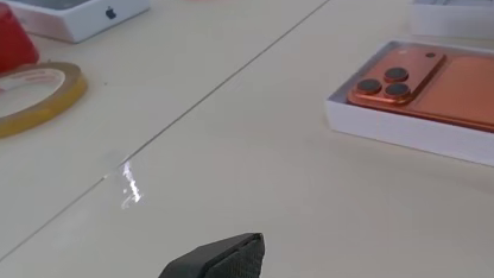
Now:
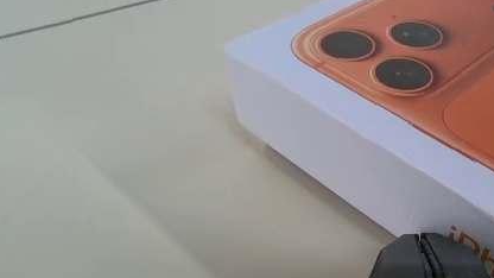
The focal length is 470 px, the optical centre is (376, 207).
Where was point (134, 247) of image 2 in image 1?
[306, 168]
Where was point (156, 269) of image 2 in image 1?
[319, 173]
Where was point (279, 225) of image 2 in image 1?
[361, 145]
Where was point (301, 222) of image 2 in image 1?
[369, 141]
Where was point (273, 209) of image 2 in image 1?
[356, 140]
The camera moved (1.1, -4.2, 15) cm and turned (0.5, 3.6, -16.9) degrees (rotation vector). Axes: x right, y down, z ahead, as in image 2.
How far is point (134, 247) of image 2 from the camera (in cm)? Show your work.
Match in image 1: (306, 168)
Lens distortion: small
Corrected for the turn = (306, 168) rotated by (-0.5, -3.6, 16.9) degrees = (290, 148)
Shift in x = 290 - 134 = 156 px
Pixels from centre = 290 - 376 = -86 px
Depth = (focal length × move right - pixels from centre × move ahead) / shift = (470 × 1.1 - (-86) × 15) / 156 = (517 - (-1290)) / 156 = 1807 / 156 = 11.6 cm
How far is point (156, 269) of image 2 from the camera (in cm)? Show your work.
Match in image 1: (319, 173)
Lens distortion: small
Corrected for the turn = (319, 173) rotated by (-0.5, -3.6, 16.9) degrees = (301, 157)
Shift in x = 301 - 156 = 145 px
Pixels from centre = 301 - 376 = -75 px
Depth = (focal length × move right - pixels from centre × move ahead) / shift = (470 × 1.1 - (-75) × 15) / 145 = (517 - (-1125)) / 145 = 1642 / 145 = 11.3 cm
